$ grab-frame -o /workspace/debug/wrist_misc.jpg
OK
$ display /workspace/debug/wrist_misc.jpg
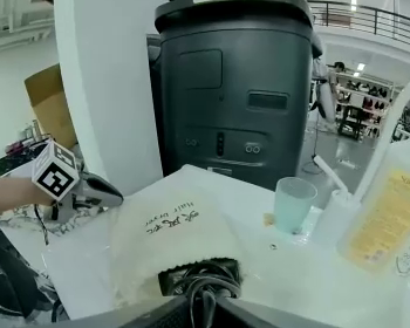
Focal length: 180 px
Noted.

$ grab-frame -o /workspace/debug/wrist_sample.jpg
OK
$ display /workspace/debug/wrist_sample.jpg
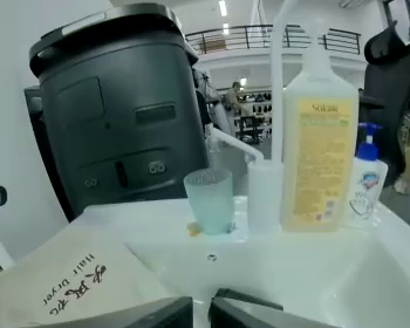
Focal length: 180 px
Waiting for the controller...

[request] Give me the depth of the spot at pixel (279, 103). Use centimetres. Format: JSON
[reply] {"value_cm": 23.0}
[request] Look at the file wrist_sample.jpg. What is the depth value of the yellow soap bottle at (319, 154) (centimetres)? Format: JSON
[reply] {"value_cm": 21.3}
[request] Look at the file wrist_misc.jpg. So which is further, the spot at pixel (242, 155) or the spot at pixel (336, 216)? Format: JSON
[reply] {"value": "spot at pixel (242, 155)"}
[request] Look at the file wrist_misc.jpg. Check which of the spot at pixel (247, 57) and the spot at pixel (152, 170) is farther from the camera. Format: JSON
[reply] {"value": "spot at pixel (152, 170)"}
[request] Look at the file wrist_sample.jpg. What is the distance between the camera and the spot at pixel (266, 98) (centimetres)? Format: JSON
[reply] {"value_cm": 535.3}
